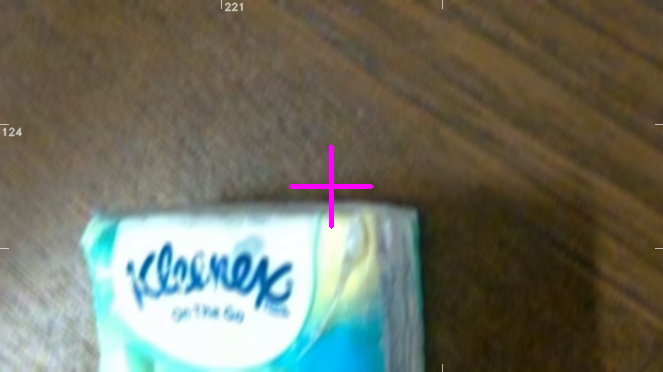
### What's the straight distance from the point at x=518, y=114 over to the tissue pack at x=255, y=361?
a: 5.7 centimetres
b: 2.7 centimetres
a

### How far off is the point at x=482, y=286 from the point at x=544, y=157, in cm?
2.4 centimetres

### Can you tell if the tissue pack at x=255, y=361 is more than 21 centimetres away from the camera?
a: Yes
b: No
b

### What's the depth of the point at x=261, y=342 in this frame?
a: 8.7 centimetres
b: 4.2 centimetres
a

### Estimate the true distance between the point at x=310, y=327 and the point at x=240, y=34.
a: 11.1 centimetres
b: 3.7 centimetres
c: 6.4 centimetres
c

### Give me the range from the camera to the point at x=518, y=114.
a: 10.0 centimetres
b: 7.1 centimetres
a

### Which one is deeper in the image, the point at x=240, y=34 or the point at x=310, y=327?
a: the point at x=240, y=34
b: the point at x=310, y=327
a

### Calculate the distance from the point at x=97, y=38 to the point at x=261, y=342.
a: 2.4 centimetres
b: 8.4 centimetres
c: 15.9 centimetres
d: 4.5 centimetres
b

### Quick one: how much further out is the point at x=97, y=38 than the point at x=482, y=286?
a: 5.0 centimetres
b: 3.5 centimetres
b

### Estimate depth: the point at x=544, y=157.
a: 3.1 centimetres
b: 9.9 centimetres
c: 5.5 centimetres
b

